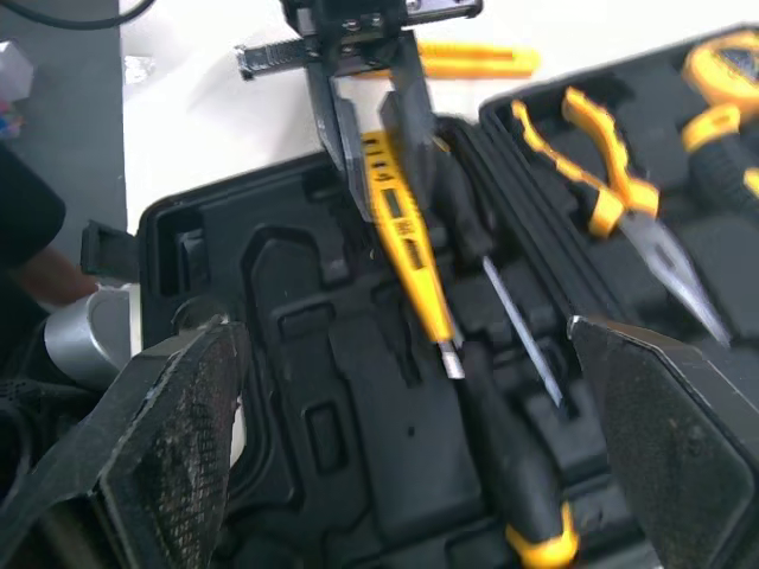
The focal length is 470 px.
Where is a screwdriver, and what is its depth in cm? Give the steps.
Pixel: (517, 468)
Endpoints: (481, 466), (539, 445)
Size in the image = sqrt((539 - 481)^2 + (466 - 445)^2) = 62 px
True size ≈ 2.3 cm
Depth = focal length * true size / size in the image = 470 * 2.3 / 62 = 17.4 cm
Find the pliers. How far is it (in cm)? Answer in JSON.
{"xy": [625, 202], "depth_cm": 22.8}
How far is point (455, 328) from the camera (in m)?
0.20
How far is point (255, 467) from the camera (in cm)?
18.4
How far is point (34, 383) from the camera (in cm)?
32.5
